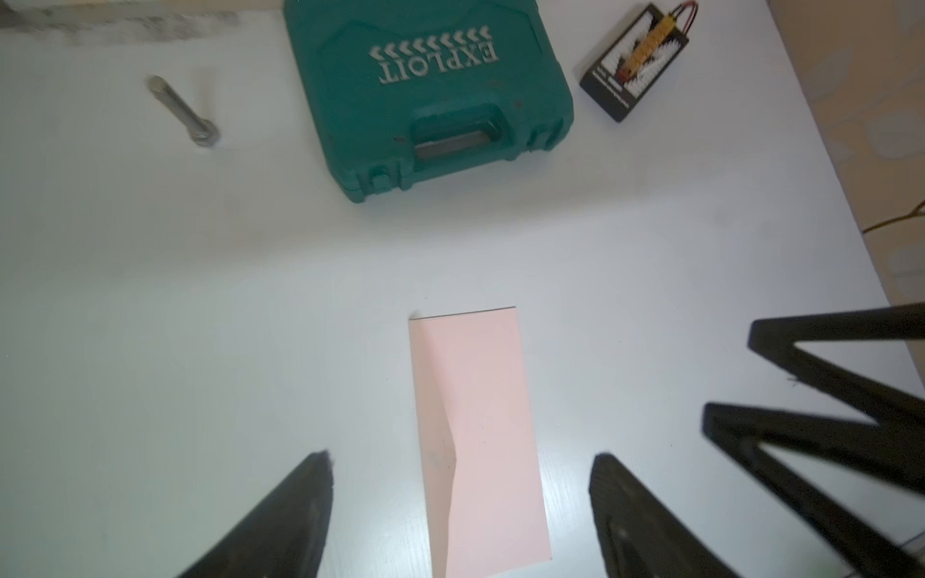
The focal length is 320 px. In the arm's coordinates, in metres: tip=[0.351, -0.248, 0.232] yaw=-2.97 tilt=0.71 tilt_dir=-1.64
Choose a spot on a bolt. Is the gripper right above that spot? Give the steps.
Bolt: pixel (183, 110)
Going straight down, the gripper lands at: (415, 394)
Offset right in the picture ≈ -0.204 m
Offset up in the picture ≈ 0.225 m
Picture right, in the arm's axes = (cos(yaw), sin(yaw)) = (cos(-2.97), sin(-2.97)) = (-0.985, -0.171)
Picture up, in the arm's axes = (-sin(yaw), cos(yaw)) = (0.171, -0.985)
Move = offset right × picture right + offset up × picture up = -0.204 × (-0.985, -0.171) + 0.225 × (0.171, -0.985) = (0.239, -0.187) m
New position = tip + move = (0.351, -0.248) + (0.239, -0.187) = (0.590, -0.435) m
Length of the move = √(0.239² + (-0.187)²) = 0.303 m
Lined up (within 0.02 m)? 0.303 ≥ 0.02, so no
